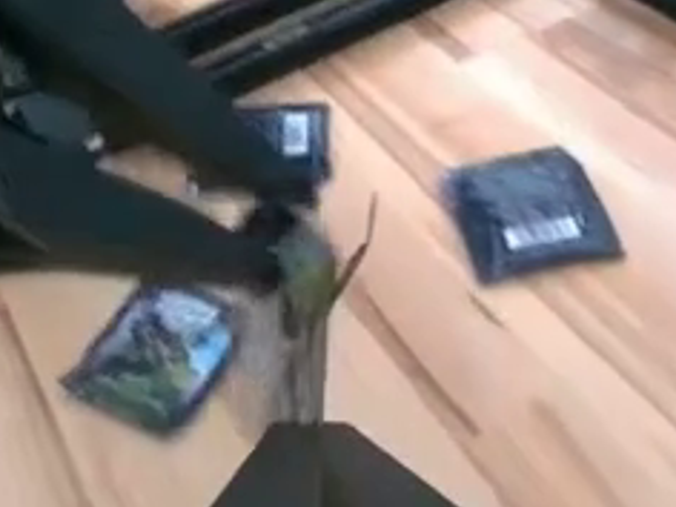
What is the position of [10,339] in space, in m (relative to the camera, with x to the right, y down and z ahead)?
(-0.156, 0.041, 0.425)

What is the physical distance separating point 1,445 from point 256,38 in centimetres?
28.5

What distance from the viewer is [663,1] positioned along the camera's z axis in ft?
1.77

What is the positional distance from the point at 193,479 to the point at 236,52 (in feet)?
0.90

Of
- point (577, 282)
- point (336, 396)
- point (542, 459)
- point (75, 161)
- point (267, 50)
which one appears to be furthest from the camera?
point (267, 50)

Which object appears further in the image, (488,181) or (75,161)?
(488,181)

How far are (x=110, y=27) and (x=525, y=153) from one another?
0.36m

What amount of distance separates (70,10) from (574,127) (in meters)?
0.39

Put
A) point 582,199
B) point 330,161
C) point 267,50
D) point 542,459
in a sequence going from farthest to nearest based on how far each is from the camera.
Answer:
point 267,50
point 330,161
point 582,199
point 542,459

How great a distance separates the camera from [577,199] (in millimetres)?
442

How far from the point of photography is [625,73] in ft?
1.67

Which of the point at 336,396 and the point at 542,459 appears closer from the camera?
the point at 542,459

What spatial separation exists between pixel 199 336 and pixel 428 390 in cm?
10.3

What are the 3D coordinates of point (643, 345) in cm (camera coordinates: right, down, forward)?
(12.1, 3.7, 38.8)

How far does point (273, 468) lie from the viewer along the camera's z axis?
0.09 meters

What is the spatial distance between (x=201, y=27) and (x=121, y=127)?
1.429 ft

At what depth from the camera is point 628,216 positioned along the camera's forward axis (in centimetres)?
43.9

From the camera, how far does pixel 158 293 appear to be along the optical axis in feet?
1.42

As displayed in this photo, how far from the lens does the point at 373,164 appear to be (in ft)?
1.58

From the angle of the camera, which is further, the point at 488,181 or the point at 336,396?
the point at 488,181

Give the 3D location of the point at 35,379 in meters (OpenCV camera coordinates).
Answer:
(-0.138, 0.057, 0.407)

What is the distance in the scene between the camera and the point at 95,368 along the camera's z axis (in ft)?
1.33

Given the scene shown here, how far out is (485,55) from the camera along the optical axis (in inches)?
21.09
